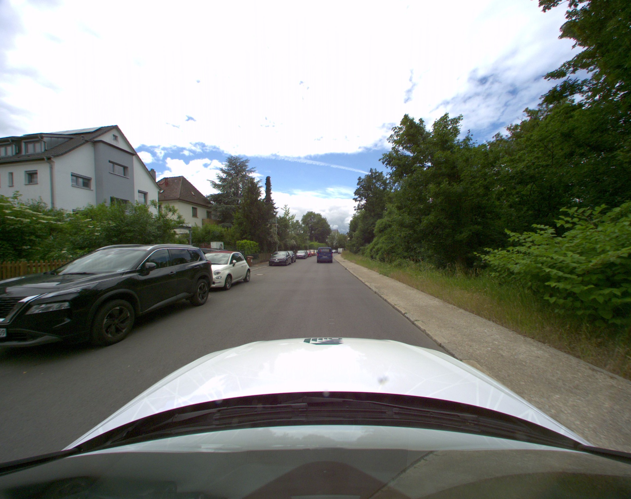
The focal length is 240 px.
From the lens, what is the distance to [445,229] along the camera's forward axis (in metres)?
12.7

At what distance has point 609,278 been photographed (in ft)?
10.7

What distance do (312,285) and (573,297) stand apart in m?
8.03

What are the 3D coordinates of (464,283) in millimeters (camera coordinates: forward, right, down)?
(6675, 4075, 977)

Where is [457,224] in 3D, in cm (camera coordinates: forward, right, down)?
(1354, 789, -132)

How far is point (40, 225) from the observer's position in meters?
7.29

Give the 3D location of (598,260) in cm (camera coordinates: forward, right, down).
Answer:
(311, 366, 17)

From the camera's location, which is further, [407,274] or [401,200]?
[401,200]

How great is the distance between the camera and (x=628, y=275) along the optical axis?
10.1 ft

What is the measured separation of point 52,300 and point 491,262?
7633mm

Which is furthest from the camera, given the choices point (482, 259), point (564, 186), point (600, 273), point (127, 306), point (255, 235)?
point (255, 235)

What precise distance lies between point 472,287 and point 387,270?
777 centimetres

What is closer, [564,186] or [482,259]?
[482,259]

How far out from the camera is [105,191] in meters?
19.7

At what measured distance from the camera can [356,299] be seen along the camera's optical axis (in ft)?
24.0

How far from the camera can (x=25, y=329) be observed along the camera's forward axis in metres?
3.25

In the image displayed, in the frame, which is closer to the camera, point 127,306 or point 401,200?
point 127,306

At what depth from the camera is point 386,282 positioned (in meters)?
10.3

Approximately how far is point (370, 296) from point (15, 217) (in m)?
10.8

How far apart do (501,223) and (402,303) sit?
1611cm

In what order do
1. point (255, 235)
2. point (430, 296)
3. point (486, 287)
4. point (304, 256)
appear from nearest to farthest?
1. point (486, 287)
2. point (430, 296)
3. point (255, 235)
4. point (304, 256)

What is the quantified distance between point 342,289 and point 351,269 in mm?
8481

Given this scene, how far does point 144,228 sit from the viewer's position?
8.64 meters
